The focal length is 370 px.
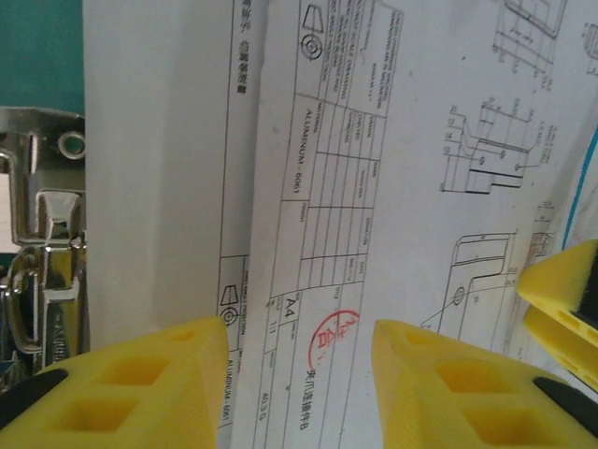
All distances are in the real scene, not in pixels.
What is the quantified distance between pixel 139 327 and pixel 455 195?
119mm

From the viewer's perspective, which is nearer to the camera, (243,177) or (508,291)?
(243,177)

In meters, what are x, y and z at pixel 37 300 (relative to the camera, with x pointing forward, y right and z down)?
(0.078, -0.056, 0.017)

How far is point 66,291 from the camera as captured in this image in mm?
80

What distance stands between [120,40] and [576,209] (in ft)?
0.81

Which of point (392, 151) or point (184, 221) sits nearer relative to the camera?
point (184, 221)

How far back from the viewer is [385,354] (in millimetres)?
82

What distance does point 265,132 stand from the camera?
9.5 cm

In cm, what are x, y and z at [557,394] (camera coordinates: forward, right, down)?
(5.9, 4.3, 2.8)

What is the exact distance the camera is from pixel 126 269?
84mm

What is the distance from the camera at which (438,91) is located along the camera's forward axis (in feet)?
0.42

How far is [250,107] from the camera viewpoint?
9.1 cm

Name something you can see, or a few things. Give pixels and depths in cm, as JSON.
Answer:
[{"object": "sheets", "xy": [327, 187], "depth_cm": 11.0}]

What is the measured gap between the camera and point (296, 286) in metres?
0.11

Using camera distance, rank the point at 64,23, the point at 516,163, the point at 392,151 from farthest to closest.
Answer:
the point at 516,163
the point at 392,151
the point at 64,23

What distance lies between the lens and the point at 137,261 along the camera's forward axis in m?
0.09

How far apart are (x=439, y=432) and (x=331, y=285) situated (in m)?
0.07

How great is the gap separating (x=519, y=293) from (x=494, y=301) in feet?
0.05
